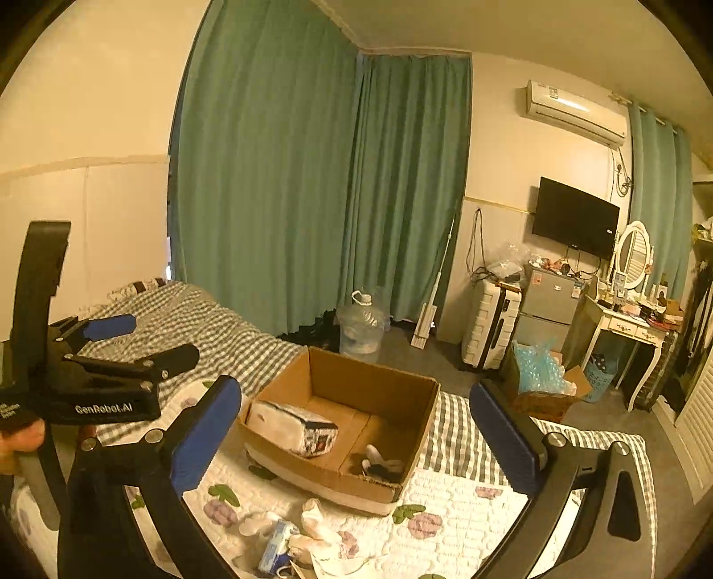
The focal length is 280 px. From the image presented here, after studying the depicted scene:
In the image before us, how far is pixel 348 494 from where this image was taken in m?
0.255

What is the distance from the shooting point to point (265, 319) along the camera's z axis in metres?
1.591

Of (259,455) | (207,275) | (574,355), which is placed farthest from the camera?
(574,355)

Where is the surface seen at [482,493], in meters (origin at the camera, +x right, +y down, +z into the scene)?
(0.186, 0.285, 0.297)

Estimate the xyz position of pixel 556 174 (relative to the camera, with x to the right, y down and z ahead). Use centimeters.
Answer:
(146.6, -90.5, 145.0)

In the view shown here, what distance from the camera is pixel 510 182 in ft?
5.375

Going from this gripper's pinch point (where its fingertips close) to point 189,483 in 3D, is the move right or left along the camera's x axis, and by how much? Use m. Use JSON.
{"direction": "left", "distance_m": 0.052}

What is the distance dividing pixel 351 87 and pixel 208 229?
1.657 m

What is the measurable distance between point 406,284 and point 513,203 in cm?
107.3

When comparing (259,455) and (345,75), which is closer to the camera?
(259,455)

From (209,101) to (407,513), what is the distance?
1.387 m

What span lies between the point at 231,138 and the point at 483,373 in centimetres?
203.0

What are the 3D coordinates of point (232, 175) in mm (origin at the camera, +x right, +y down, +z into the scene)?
(-564, -566, 1083)

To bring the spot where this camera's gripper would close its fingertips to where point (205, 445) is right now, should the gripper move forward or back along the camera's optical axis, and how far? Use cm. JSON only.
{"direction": "back", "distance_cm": 5.7}

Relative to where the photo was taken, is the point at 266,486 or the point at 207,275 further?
the point at 207,275

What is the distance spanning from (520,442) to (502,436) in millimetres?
10

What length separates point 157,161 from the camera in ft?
2.206

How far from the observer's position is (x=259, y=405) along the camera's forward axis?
31.0 cm

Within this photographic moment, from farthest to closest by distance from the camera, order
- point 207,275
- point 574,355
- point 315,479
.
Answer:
point 574,355, point 207,275, point 315,479

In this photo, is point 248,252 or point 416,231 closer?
point 248,252

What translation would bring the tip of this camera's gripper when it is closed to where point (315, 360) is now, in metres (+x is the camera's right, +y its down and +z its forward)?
(-0.067, 0.065, 0.316)

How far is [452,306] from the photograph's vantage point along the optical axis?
206.2cm

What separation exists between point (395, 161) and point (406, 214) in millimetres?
447

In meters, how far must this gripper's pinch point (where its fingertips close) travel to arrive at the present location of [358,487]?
0.198

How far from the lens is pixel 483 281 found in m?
1.605

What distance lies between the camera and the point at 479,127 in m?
1.613

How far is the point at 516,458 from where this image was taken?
0.065m
